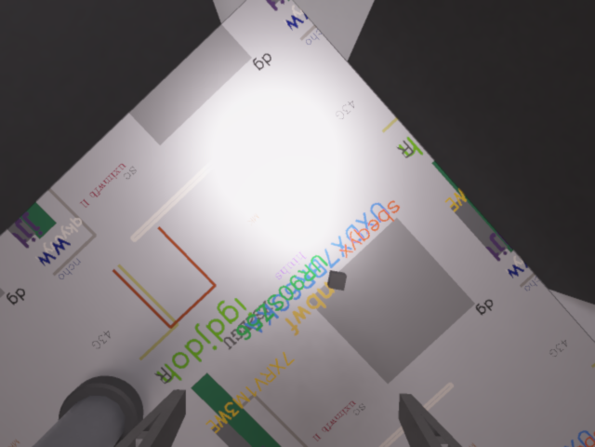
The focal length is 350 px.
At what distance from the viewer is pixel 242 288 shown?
1.369 feet

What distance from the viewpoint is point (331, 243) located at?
0.42 m

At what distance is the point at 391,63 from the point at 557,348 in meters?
0.84

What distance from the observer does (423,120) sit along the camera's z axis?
3.624 ft

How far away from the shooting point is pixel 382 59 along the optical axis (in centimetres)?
102.5

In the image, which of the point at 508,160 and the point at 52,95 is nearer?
the point at 52,95

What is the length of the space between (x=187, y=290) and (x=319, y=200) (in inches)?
7.43

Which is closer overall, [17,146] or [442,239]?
[442,239]

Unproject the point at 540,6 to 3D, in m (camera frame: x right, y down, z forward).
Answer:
(0.374, -0.333, 0.539)

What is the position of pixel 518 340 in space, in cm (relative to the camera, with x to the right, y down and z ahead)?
(27.3, 14.4, 43.4)

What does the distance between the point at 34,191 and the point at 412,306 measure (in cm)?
83.6

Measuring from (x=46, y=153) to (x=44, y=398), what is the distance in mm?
501

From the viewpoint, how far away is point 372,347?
42.8cm

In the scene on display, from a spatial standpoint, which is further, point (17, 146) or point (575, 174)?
point (575, 174)

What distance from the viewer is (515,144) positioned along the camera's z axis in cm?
83.3

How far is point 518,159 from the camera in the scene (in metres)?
0.87

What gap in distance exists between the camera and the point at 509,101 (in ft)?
2.44
